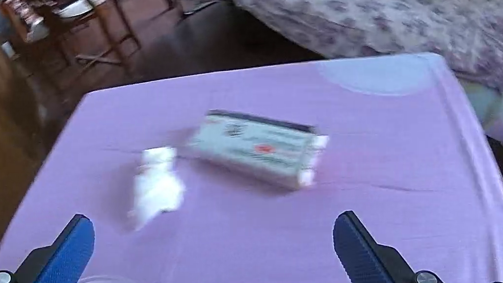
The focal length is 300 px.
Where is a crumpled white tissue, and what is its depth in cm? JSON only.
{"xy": [157, 184], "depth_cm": 23.3}
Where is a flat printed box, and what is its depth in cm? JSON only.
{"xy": [255, 149], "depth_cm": 23.1}
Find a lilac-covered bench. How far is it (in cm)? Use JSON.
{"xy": [262, 259], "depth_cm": 18.9}
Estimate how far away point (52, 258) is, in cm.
7.9
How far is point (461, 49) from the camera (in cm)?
41.8
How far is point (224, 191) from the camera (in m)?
0.238
